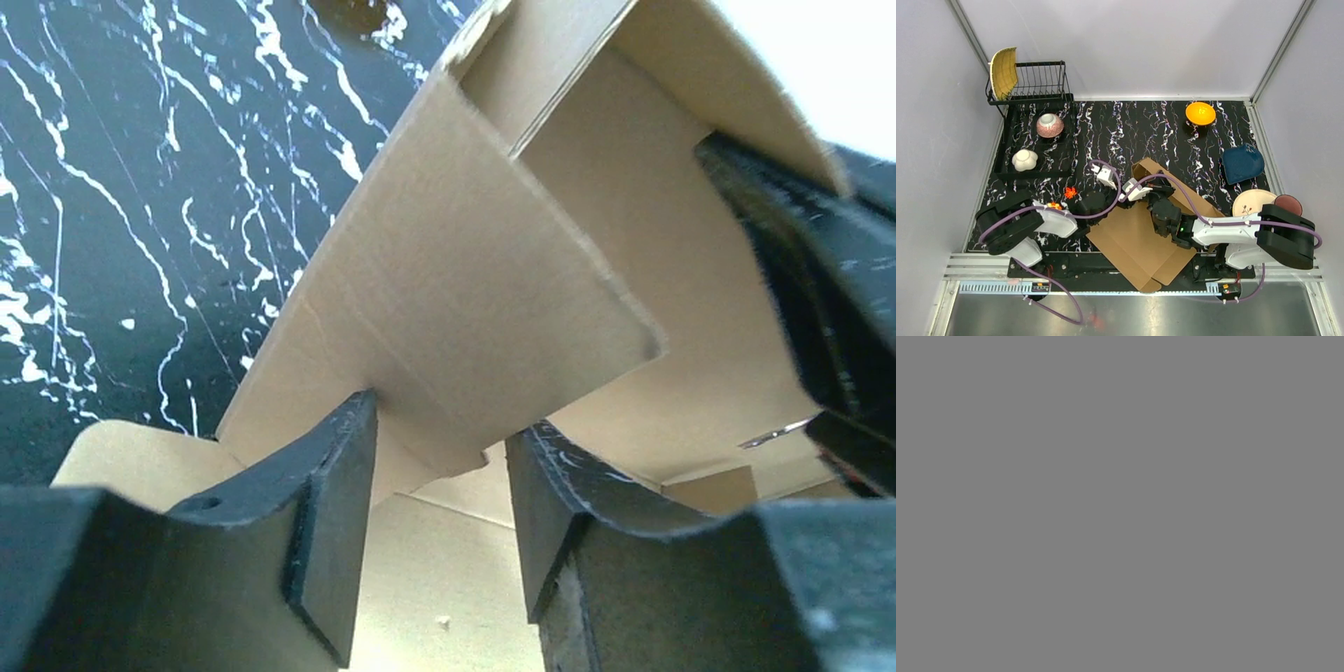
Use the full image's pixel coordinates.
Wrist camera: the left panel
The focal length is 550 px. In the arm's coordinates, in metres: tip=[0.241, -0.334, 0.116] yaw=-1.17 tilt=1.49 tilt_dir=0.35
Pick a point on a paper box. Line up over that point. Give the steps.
Paper box: at (476, 281)
Where the gripper would land: (306, 511)
Offset right in the picture ~ -0.024 m, after correcting for the viewing angle (in raw pixels, the point is right of the landing spot)
Offset up in the picture ~ -0.002 m
Picture right, in the arm's axes = (cos(yaw), sin(yaw)) = (cos(-1.17), sin(-1.17)) = (0.390, -0.921)
Picture up, in the arm's axes = (-sin(yaw), cos(yaw)) = (0.921, 0.390)
Move = offset right * picture right + offset up * picture up = -0.024 * (0.390, -0.921) + (-0.002) * (0.921, 0.390) = (-0.011, 0.021) m
Goal = tip + move = (0.241, -0.334) + (-0.011, 0.021) = (0.230, -0.313) m
Distance to move = sqrt((-0.011)**2 + 0.021**2) = 0.024 m
Lined up already (within 0.02 m)? 0.024 >= 0.02, so no
